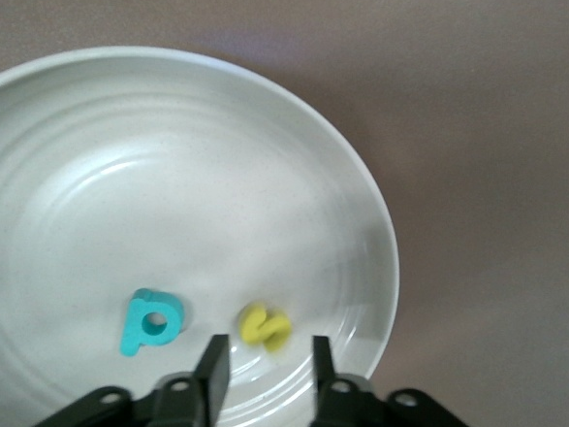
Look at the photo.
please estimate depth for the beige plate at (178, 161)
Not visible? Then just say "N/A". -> 15.4 cm.
